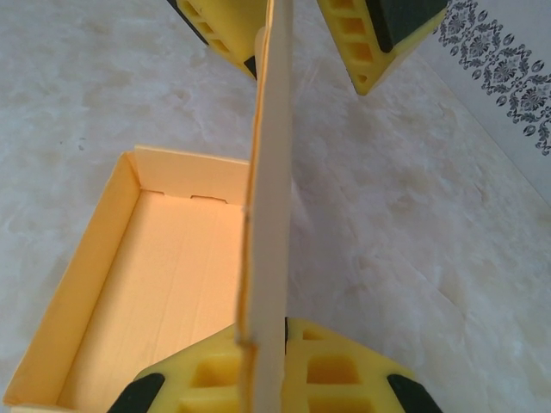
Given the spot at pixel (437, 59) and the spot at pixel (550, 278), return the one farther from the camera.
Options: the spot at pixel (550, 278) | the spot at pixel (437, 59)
the spot at pixel (437, 59)
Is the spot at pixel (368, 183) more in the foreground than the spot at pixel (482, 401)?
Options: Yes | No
No
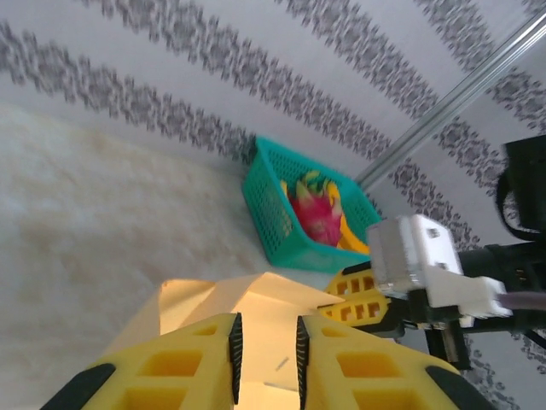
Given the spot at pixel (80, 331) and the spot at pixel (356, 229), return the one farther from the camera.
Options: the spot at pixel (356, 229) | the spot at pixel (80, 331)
the spot at pixel (356, 229)
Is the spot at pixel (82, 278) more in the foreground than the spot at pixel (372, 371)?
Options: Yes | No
No
